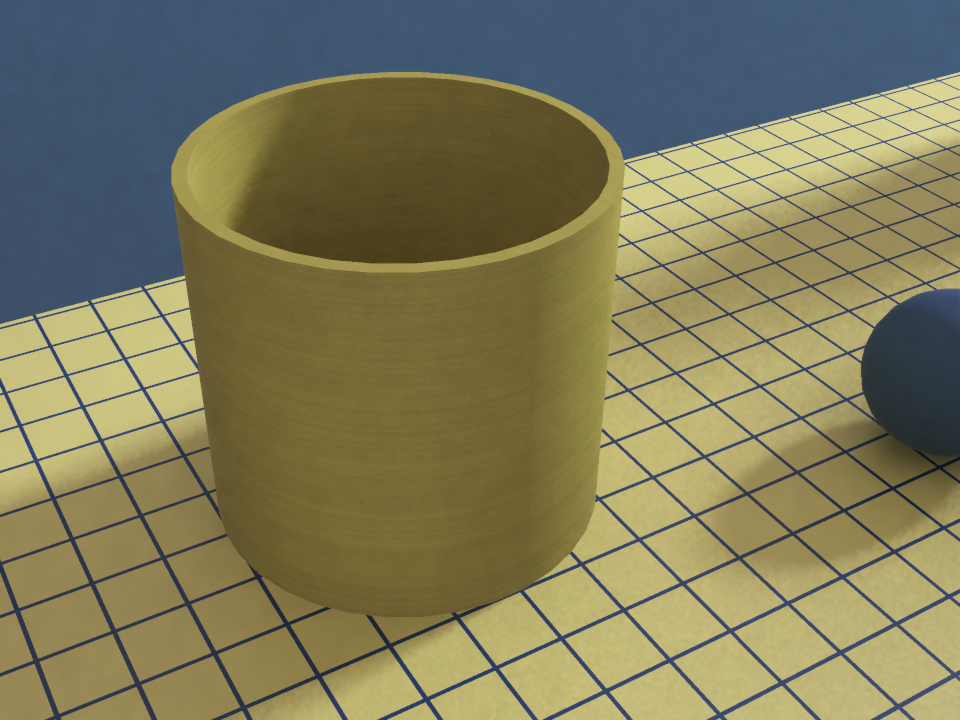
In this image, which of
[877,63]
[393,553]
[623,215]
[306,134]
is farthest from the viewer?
[877,63]

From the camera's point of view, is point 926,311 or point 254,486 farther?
point 926,311

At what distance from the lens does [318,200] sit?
286 mm

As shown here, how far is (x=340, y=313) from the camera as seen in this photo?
8.31 inches

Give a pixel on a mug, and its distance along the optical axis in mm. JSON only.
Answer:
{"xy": [401, 370], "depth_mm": 217}

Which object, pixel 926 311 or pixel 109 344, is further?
pixel 109 344

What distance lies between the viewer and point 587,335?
9.30 inches

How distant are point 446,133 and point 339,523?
0.315ft

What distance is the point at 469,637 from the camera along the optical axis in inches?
9.78

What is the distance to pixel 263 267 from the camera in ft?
0.694

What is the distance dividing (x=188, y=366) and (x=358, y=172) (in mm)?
77

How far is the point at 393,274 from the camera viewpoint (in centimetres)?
20.6

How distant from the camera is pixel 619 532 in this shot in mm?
274

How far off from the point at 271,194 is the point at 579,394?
0.086 metres

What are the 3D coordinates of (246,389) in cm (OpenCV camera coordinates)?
(-4.4, 0.6, 23.2)

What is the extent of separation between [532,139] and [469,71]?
21.09 inches

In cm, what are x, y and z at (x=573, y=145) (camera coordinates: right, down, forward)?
(2.0, -4.6, 26.2)

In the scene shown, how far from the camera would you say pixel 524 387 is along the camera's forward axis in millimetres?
228
